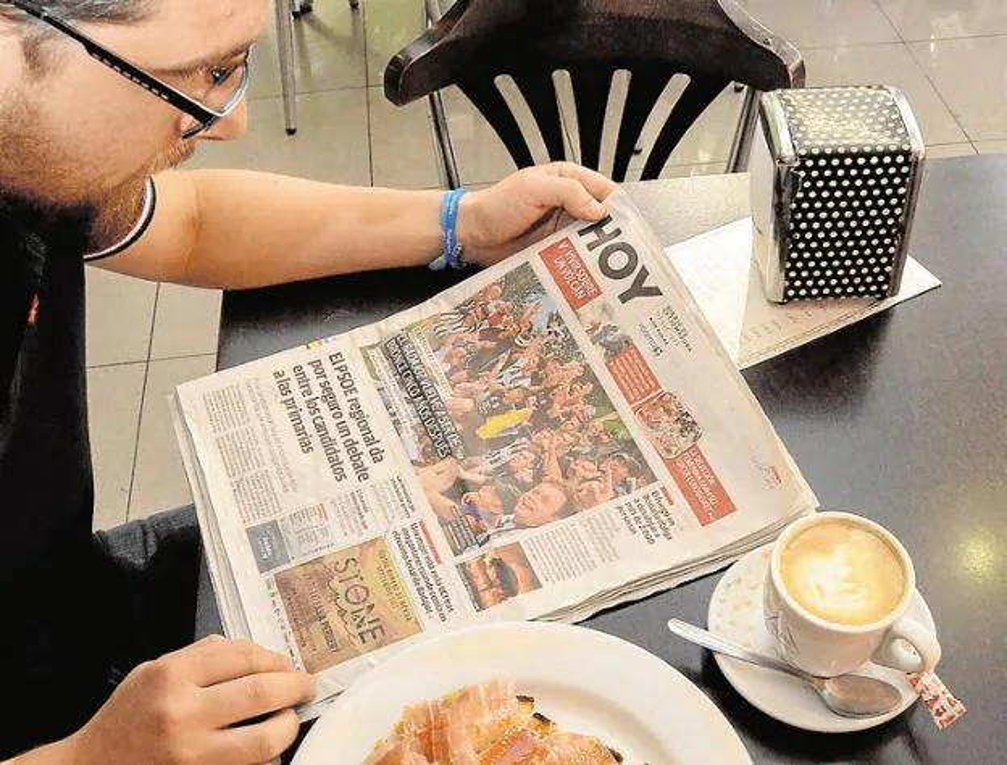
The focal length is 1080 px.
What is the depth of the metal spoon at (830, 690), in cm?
65.5
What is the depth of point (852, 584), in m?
0.638
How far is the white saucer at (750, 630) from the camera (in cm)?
68.2
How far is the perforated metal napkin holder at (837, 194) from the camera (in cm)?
87.5
